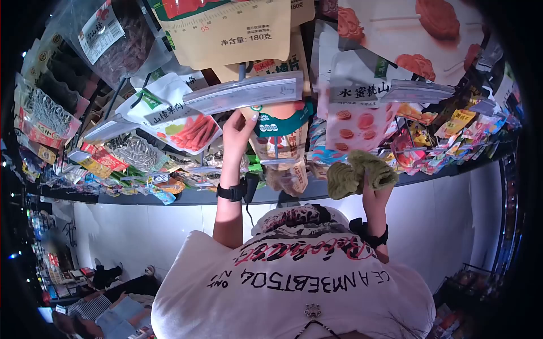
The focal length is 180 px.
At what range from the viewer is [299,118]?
366 mm

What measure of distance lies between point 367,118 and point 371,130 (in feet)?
0.12

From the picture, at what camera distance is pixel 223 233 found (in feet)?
1.22

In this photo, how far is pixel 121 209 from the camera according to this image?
1568 millimetres

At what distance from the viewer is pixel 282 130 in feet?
1.25

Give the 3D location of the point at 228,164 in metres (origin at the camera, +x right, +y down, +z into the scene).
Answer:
(-0.071, -0.009, 0.348)

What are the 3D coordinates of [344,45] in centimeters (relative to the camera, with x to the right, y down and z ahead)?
(11.5, -17.7, 18.3)

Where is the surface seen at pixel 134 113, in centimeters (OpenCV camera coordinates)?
(-24.6, -10.6, 25.2)

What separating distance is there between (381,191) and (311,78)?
25.6 cm

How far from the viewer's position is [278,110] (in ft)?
1.09

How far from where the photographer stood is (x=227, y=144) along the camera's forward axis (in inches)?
13.52

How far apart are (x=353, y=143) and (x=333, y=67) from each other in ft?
0.61

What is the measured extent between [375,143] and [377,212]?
15.3cm

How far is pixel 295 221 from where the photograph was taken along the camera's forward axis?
1.458ft

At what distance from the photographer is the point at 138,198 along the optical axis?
1.46 metres

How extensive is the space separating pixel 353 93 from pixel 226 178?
0.28 m

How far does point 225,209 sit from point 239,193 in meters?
0.05

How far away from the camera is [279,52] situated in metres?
0.12
